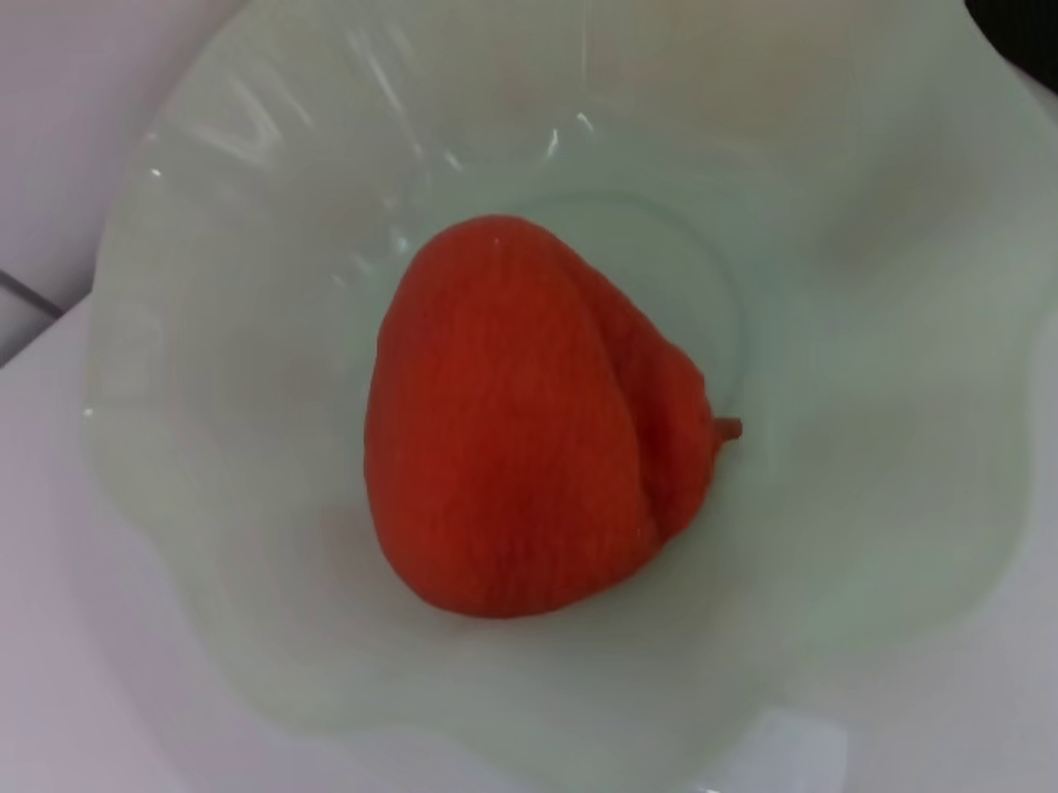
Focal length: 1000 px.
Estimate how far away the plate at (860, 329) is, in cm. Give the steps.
Actual size ≈ 20.8 cm
Opposite edges: (86, 396), (1027, 396)
Apparent size = 1027 - 86 = 941 px
Distance from the camera = focal length * actual size / apparent size = 1000 * 20.8 / 941 = 22.1 cm
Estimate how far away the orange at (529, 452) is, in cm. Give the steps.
Actual size ≈ 7.6 cm
Opposite edges: (387, 314), (643, 563)
Apparent size = sqrt((643 - 387)^2 + (563 - 314)^2) = 357 px
Distance from the camera = focal length * actual size / apparent size = 1000 * 7.6 / 357 = 21.3 cm
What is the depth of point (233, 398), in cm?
25.8
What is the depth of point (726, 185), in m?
0.269
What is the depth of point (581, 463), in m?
0.196
